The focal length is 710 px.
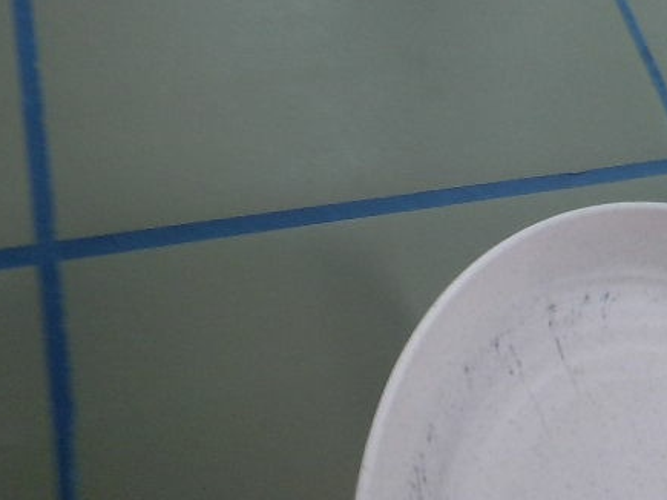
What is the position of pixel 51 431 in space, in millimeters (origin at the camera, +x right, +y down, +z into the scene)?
(-120, 78, 303)

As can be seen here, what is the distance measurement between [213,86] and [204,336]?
0.446 ft

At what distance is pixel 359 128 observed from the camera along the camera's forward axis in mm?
401

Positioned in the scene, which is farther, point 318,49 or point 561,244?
point 318,49

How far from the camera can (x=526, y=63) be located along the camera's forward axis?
45.5 centimetres

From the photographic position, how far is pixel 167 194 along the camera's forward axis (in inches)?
13.88

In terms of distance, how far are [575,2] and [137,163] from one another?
32.0 centimetres

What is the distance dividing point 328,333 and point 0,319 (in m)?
0.15

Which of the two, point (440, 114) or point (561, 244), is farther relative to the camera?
point (440, 114)

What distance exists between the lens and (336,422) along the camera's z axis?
0.34 meters

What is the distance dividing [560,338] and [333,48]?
24.3 centimetres

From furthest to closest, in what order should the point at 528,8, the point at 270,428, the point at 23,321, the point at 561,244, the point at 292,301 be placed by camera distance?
1. the point at 528,8
2. the point at 292,301
3. the point at 270,428
4. the point at 23,321
5. the point at 561,244

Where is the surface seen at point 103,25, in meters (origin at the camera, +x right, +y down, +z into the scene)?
(-0.122, -0.119, 0.370)

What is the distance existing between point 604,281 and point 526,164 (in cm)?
20.3

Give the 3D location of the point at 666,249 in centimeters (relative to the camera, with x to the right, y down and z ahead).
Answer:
(10.9, 0.0, 23.9)

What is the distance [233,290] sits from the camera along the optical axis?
13.70 inches

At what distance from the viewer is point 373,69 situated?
1.367 feet

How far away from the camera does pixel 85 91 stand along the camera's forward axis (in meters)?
0.36

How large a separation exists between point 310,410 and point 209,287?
0.250ft

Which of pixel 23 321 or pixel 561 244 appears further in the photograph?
pixel 23 321

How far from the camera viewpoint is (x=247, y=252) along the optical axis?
14.03 inches

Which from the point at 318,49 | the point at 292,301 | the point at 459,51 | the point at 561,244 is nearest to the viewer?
the point at 561,244

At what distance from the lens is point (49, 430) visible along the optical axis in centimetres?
30.3
